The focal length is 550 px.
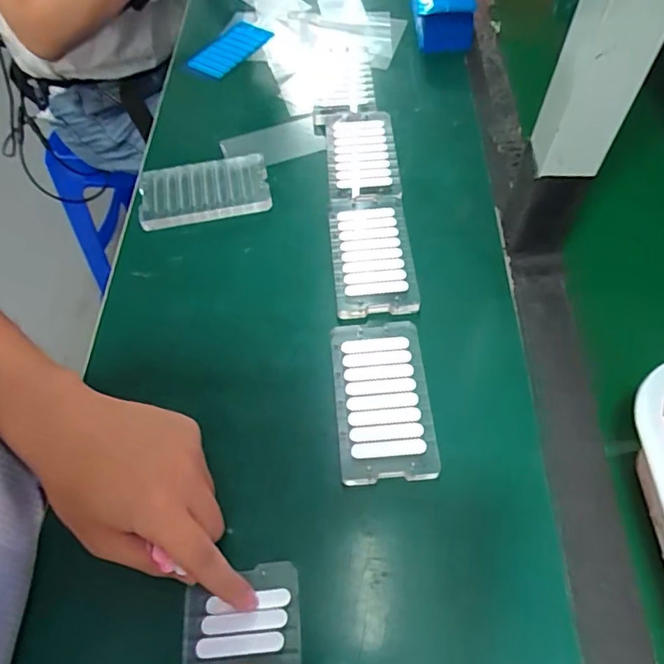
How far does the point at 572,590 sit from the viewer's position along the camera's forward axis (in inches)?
13.42

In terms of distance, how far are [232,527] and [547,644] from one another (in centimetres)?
20.8

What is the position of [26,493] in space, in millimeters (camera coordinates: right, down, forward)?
(-198, 105, 357)

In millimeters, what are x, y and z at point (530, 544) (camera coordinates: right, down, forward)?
(128, 137, 356)

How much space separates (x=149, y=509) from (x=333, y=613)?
0.438ft

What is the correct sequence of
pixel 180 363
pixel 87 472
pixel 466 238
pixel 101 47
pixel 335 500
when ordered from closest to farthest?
pixel 87 472
pixel 335 500
pixel 180 363
pixel 466 238
pixel 101 47

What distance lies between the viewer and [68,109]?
0.876 metres

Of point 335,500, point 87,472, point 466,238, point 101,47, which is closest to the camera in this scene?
point 87,472

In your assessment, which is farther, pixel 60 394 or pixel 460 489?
pixel 460 489

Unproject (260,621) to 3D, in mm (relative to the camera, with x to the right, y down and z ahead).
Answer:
(-43, 174, 330)

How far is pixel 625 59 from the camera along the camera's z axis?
0.323 m

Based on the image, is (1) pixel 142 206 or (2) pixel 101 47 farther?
(2) pixel 101 47

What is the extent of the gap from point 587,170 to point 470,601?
0.304m

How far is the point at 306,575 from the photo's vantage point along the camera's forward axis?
35.6 cm

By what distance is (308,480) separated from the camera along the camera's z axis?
1.269 ft

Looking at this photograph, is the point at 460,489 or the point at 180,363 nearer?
the point at 460,489

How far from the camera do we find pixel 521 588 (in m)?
0.344

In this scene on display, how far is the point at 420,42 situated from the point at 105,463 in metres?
0.575

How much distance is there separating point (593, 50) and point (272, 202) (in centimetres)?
29.3

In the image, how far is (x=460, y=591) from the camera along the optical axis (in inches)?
13.69

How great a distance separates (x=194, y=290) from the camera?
477 millimetres

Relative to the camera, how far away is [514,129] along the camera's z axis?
1.840 feet

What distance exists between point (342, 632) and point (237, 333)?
0.231m
